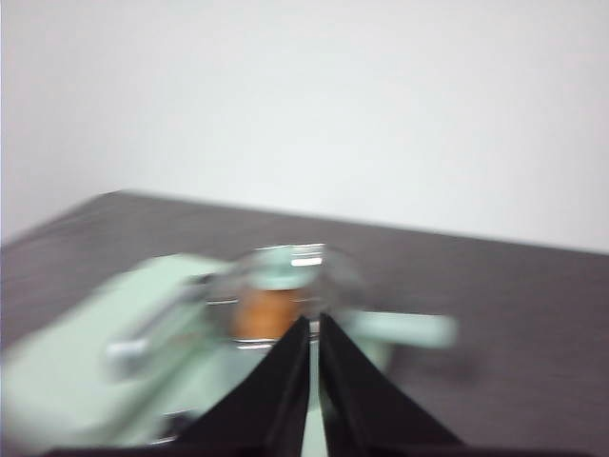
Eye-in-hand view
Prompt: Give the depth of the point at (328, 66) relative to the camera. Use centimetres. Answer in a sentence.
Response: The point at (328, 66) lies at roughly 72.9 centimetres from the camera.

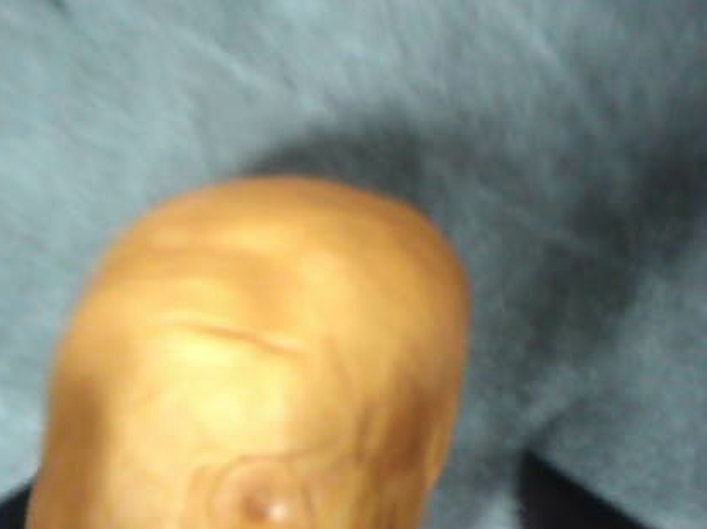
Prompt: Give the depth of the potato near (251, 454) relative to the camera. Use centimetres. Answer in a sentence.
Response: The potato near (251, 454) lies at roughly 7.4 centimetres from the camera.

